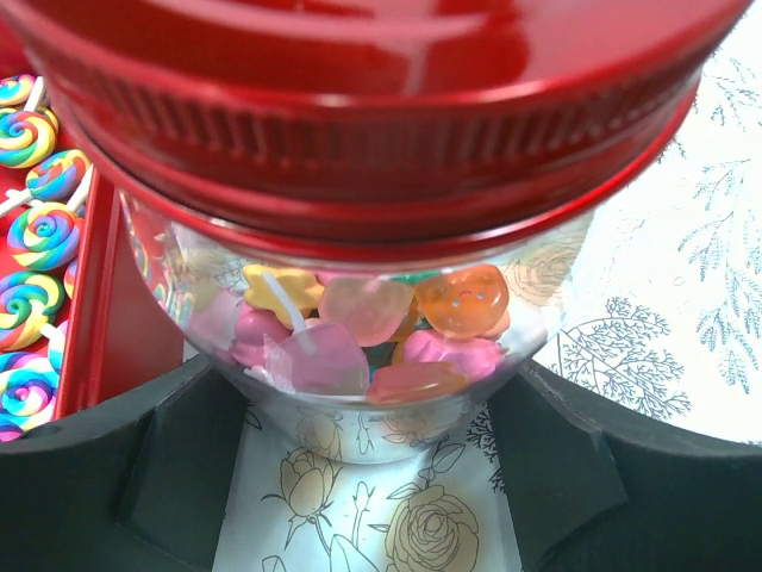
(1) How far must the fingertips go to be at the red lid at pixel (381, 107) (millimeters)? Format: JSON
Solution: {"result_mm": 115}
